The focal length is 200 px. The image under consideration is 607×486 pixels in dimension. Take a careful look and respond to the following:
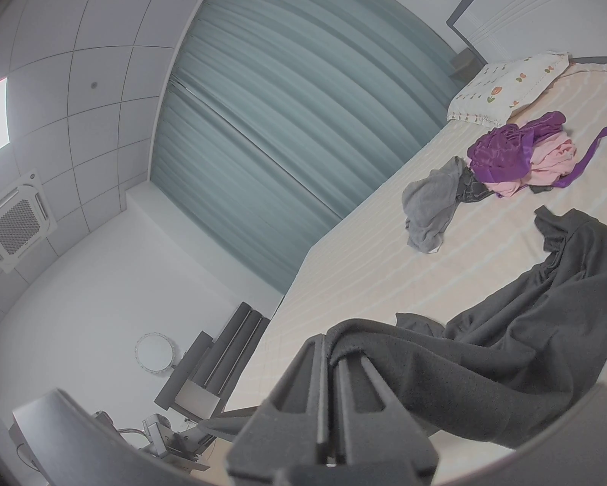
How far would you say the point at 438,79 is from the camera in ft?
3.10

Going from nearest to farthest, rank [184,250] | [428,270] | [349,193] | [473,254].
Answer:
[473,254]
[428,270]
[349,193]
[184,250]

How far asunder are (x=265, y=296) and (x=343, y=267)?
219.9 cm

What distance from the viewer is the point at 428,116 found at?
3.680ft

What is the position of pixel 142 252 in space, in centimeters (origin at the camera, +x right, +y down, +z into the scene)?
(-233.5, 15.8, 244.0)

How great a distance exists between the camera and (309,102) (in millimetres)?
1374

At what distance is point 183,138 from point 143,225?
1480 mm

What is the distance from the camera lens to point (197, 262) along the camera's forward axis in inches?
98.96

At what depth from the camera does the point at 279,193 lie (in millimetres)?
1973

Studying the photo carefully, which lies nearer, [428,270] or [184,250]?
[428,270]

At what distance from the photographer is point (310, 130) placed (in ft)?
4.94

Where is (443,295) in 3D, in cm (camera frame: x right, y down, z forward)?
(27.7, 10.7, 32.8)

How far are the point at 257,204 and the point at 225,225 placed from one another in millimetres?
676

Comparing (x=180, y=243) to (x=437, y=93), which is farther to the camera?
(x=180, y=243)

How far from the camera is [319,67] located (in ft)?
3.89

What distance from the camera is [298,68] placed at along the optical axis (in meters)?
1.24

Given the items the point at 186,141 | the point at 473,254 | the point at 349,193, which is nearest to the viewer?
the point at 473,254

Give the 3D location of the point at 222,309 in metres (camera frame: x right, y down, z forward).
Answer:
(-1.182, 0.954, 2.696)

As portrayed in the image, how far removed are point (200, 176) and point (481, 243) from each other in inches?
103.35

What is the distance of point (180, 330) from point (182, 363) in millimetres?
549

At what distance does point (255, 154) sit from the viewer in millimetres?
1800

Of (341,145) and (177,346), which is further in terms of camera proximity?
(177,346)

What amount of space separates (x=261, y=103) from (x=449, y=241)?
1801 mm
